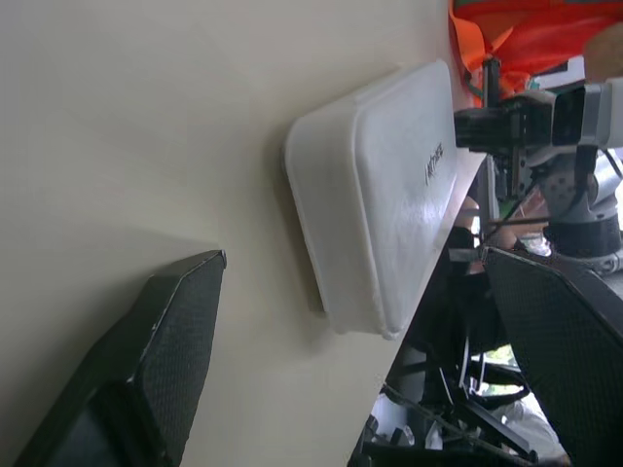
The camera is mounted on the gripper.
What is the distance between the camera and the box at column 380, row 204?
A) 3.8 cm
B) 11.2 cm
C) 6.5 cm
B
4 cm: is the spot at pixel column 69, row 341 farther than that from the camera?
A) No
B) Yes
B
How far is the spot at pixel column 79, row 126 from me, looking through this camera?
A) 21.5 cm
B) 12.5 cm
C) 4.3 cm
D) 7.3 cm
D
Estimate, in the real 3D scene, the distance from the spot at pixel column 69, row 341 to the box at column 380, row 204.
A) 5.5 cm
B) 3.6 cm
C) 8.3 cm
C
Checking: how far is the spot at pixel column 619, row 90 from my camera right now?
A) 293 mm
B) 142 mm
A
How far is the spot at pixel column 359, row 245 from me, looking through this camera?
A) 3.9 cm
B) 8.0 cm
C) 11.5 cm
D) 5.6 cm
C
